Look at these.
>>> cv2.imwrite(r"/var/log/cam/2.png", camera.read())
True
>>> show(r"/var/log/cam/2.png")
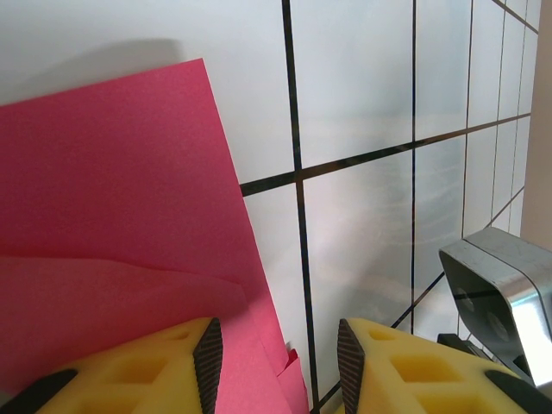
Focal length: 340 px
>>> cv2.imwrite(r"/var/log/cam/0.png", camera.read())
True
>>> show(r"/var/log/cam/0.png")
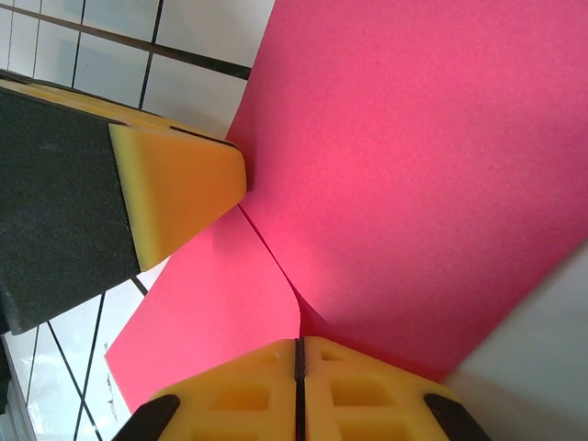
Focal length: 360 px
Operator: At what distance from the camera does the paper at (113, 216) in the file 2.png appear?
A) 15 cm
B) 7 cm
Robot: B
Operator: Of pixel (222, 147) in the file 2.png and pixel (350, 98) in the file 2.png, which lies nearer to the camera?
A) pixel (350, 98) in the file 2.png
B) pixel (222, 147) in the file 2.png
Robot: B
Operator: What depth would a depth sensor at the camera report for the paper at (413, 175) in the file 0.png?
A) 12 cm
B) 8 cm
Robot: B
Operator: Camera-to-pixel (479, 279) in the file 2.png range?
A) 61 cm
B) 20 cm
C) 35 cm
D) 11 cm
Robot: D
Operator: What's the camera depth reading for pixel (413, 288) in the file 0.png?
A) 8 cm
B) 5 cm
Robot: A
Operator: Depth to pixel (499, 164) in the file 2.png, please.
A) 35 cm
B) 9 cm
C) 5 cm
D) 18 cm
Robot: A
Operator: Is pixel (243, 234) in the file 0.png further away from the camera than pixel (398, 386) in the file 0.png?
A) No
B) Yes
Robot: B
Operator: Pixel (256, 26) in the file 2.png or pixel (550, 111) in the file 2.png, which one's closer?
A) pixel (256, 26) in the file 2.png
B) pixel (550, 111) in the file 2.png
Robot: A
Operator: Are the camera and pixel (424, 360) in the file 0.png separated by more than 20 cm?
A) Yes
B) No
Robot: B
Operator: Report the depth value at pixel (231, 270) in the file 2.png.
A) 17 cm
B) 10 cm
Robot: B
